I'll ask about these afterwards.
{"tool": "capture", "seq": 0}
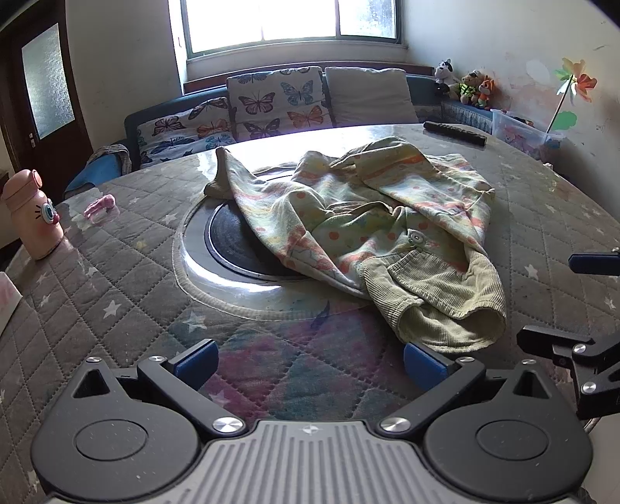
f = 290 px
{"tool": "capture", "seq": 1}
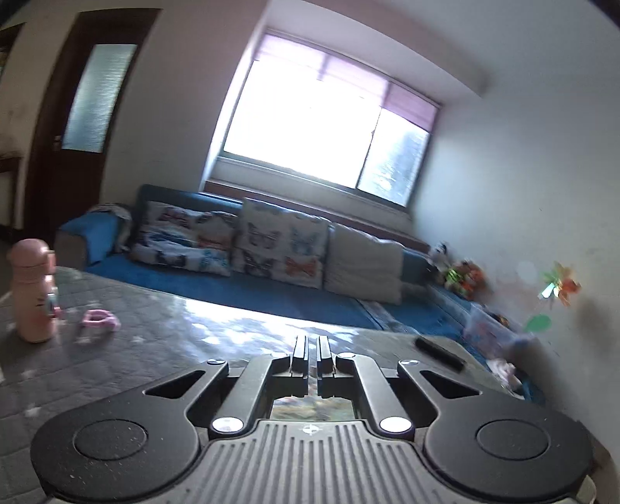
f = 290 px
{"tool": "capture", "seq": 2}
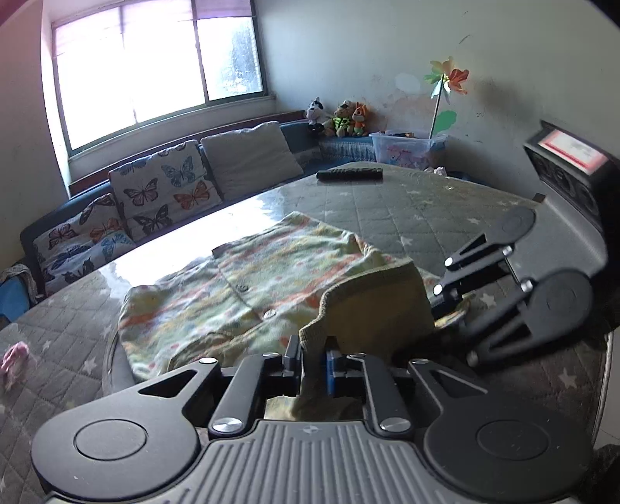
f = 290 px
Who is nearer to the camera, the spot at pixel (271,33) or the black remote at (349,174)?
The black remote at (349,174)
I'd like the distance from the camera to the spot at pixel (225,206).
1.652 meters
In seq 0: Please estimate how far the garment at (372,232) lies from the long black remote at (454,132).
0.507 meters
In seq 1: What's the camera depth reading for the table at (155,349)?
0.414 meters
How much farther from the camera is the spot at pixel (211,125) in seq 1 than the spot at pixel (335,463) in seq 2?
1.664 meters
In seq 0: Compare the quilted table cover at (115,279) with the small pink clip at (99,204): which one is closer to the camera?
The quilted table cover
